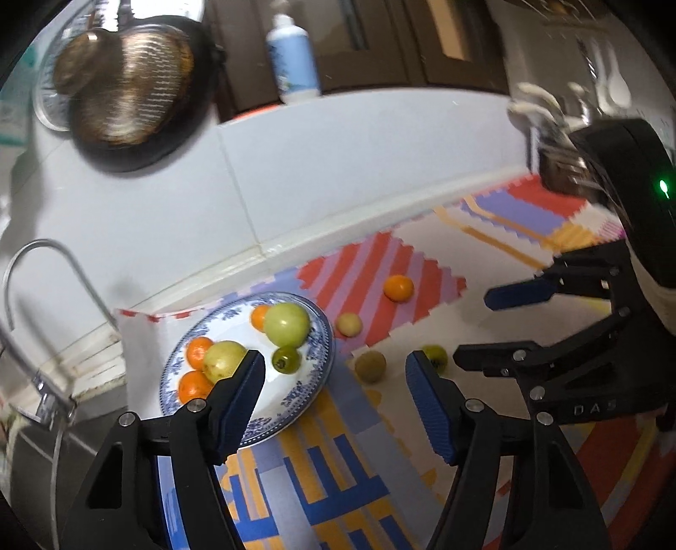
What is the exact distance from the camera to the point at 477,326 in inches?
9.36

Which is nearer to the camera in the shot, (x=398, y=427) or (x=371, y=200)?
(x=398, y=427)

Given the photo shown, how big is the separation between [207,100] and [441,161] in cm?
40.6

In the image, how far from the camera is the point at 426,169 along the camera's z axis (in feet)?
1.37

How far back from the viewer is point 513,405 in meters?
0.16

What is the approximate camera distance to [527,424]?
0.195 feet

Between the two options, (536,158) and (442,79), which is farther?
(536,158)

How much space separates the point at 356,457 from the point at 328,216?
33.0cm

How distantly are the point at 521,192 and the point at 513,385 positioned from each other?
521 millimetres

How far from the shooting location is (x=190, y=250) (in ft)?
1.09

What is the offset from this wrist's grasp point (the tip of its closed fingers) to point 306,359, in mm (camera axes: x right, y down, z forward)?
(-28, 36, 116)

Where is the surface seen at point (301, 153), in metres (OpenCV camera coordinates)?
(-0.046, -0.188, 0.328)

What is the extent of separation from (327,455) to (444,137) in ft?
1.68

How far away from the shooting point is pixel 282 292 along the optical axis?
1.111 feet

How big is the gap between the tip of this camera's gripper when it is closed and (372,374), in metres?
0.10

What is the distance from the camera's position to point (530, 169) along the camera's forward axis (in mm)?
509

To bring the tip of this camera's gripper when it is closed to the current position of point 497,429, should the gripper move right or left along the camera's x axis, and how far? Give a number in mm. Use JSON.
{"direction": "right", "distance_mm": 49}

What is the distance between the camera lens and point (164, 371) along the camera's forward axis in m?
0.26

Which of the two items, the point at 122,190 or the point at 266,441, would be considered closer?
the point at 266,441

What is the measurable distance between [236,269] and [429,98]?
0.43 m

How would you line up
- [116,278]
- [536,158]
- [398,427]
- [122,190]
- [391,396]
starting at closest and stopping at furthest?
[398,427] → [391,396] → [122,190] → [116,278] → [536,158]

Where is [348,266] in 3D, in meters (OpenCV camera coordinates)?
(0.020, -0.031, 0.381)

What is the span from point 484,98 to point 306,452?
2.191 feet

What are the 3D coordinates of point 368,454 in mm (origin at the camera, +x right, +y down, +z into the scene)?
(25, 126, 167)

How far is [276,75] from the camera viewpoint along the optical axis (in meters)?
0.28

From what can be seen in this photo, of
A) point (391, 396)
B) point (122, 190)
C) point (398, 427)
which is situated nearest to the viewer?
point (398, 427)

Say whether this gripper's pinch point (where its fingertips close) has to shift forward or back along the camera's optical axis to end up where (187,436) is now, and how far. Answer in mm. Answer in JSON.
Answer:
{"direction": "back", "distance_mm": 74}
